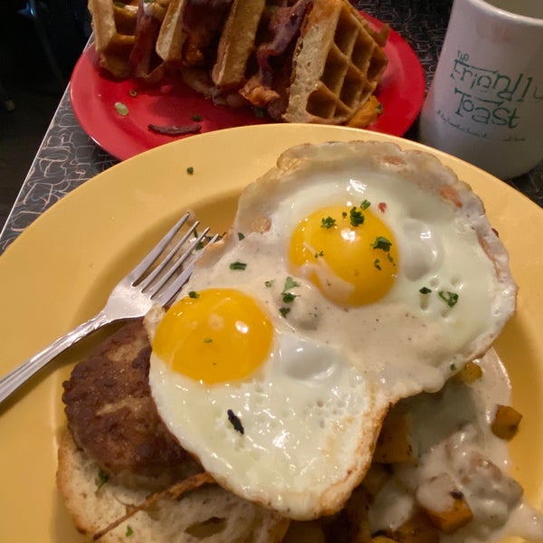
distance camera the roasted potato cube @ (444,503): 342 mm
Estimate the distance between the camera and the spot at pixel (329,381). 333 mm
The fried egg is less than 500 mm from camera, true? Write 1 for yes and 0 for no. 1
